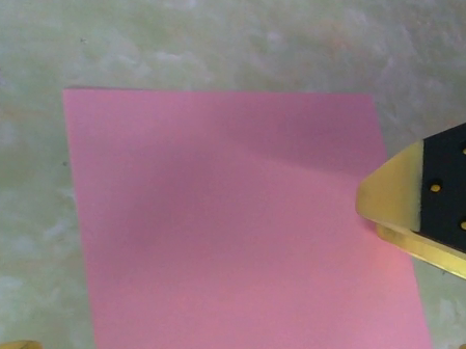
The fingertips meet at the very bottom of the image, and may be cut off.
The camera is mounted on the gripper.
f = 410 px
[request] Is the pink paper at pixel (x=261, y=327) inside 20 centimeters of the manipulator's finger tips?
[reply] Yes.
